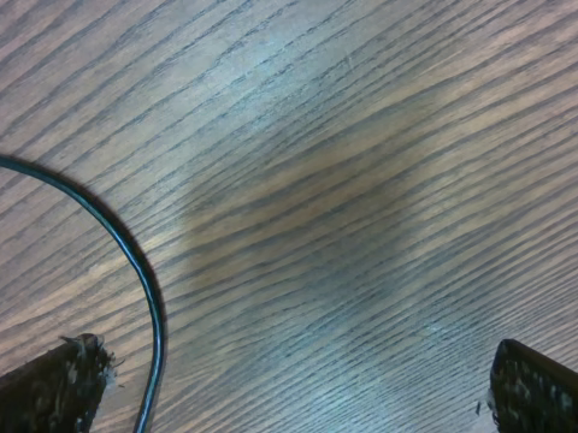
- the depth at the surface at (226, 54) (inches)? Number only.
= 6.5
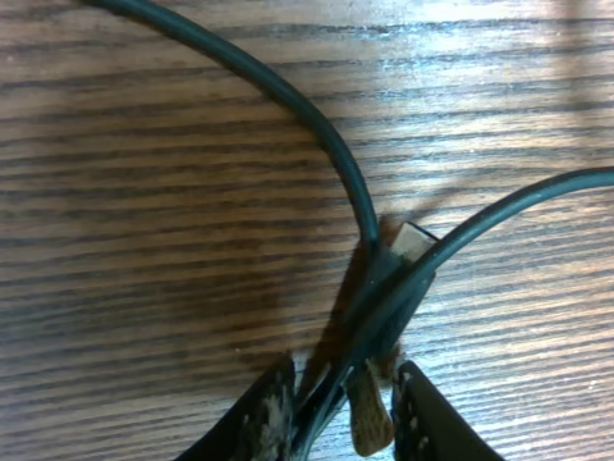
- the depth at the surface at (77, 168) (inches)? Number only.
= 3.2
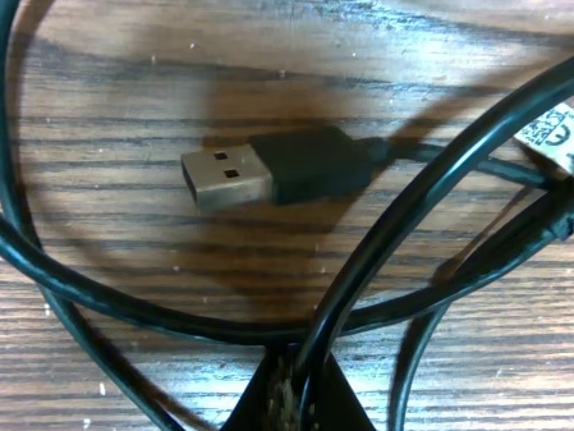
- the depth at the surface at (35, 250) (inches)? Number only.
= 3.0
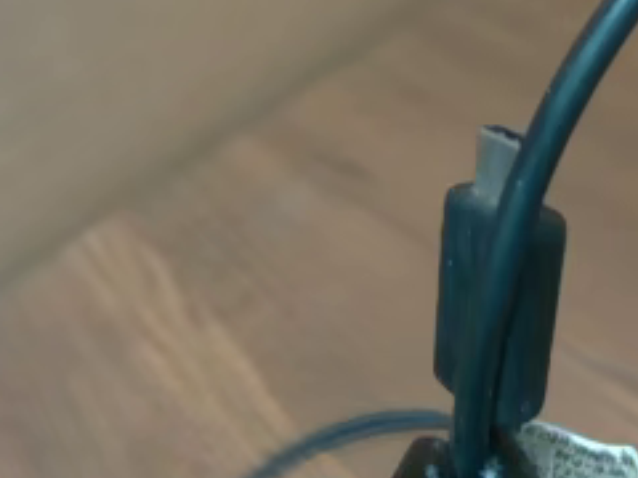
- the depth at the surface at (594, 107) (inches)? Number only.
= 19.5
